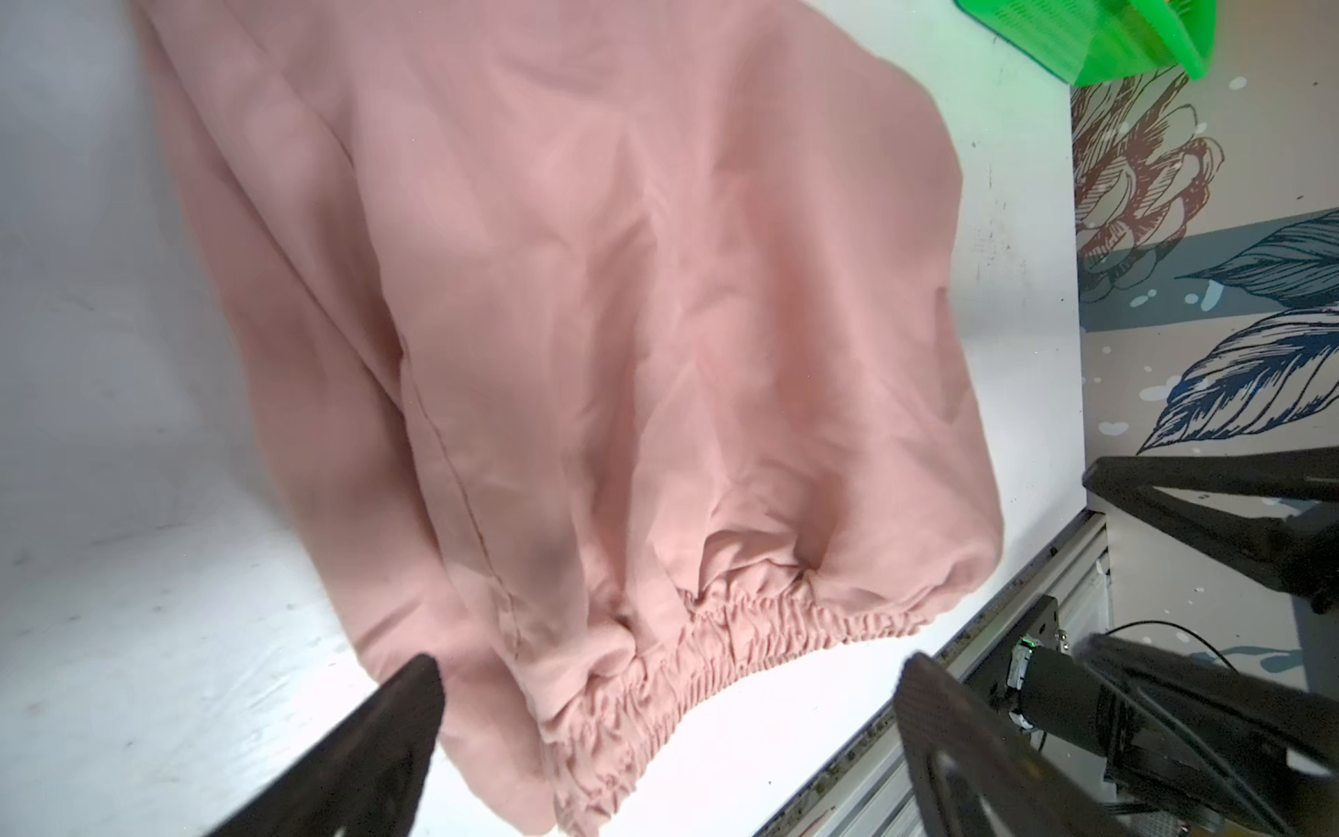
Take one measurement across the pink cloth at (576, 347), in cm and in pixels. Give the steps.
Actual size ≈ 26.2 cm
Edges: (264, 449), (954, 226)
Size in the image = √((954 - 264)² + (449 - 226)²) = 725 px
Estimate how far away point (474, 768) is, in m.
0.151
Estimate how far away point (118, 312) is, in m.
0.116
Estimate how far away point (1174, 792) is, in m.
0.314
